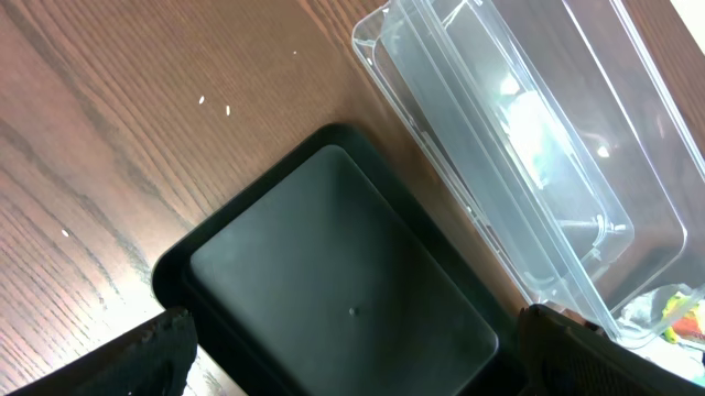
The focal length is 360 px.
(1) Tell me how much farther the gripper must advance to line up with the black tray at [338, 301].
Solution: 0.16 m from the fingertips.
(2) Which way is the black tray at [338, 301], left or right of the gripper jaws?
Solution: From what I can see, left.
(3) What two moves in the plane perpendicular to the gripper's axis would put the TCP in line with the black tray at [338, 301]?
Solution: Move 0.01 m to the left and 0.14 m down.
